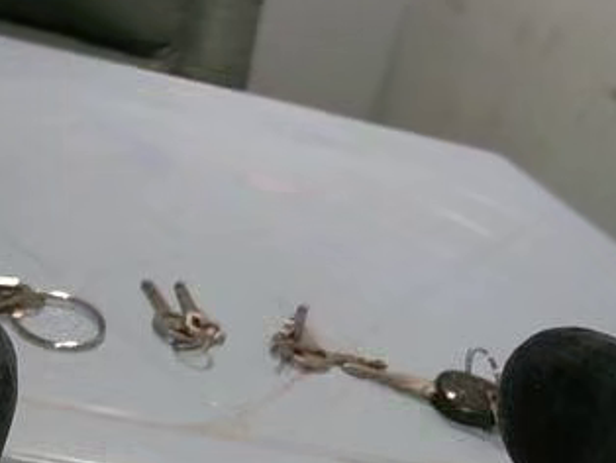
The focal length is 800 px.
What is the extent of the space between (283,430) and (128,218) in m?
0.214

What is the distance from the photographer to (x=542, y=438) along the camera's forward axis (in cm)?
9.8

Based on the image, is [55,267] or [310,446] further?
[55,267]

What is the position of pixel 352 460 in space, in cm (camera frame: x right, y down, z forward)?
(1.8, 9.3, 32.5)

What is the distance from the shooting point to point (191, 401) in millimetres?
325

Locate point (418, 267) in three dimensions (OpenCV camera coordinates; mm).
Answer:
(78, 26, 582)

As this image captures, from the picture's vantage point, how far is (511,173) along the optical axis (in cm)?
101.8

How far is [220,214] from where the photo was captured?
0.557m

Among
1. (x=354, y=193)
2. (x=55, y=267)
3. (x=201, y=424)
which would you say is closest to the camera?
(x=201, y=424)

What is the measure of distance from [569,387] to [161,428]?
9.16 inches

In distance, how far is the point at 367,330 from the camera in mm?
445

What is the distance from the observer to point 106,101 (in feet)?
2.552

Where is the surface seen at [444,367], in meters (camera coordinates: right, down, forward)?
(0.072, 0.073, 0.431)

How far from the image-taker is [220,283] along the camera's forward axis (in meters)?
0.442

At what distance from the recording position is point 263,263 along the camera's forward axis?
0.490m

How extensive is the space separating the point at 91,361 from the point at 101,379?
1.3 cm

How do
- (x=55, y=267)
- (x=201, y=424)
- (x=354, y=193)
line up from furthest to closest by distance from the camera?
(x=354, y=193), (x=55, y=267), (x=201, y=424)

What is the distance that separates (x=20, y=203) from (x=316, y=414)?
232 millimetres

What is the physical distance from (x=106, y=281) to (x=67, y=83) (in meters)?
0.458

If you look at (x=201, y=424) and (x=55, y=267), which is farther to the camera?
(x=55, y=267)

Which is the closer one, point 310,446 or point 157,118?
point 310,446

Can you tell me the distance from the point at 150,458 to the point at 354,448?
0.302 feet

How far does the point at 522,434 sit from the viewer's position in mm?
102
